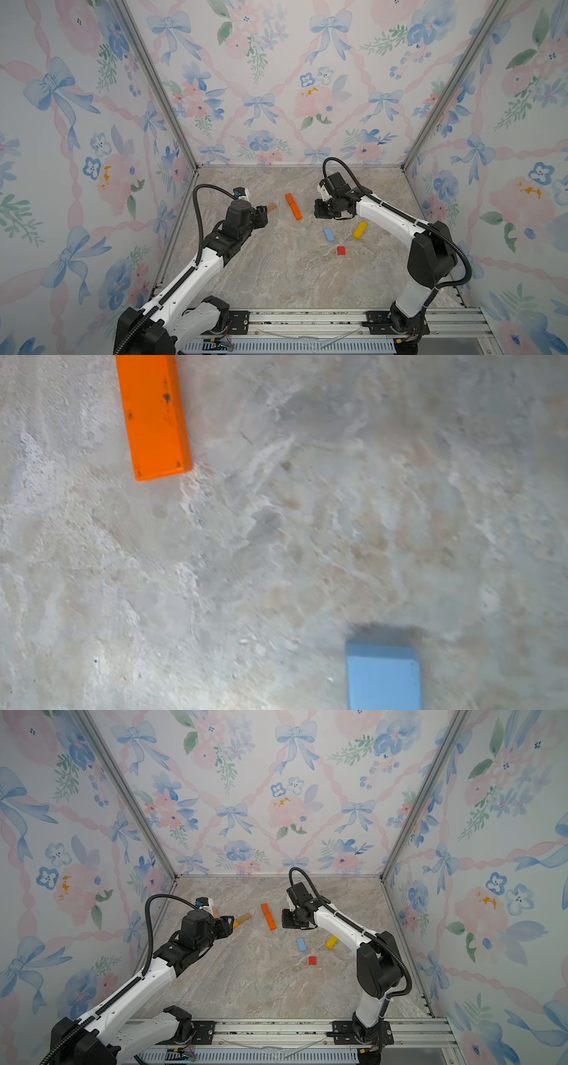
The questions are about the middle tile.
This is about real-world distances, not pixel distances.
Euclidean pixel (560, 385)–pixel (189, 605)	18.4 cm
depth order pixel (29, 576) vs pixel (560, 385) - farther	pixel (29, 576)
pixel (27, 626) distance from viewpoint	23.1 cm
pixel (490, 513) depth (from camera)	20.1 cm
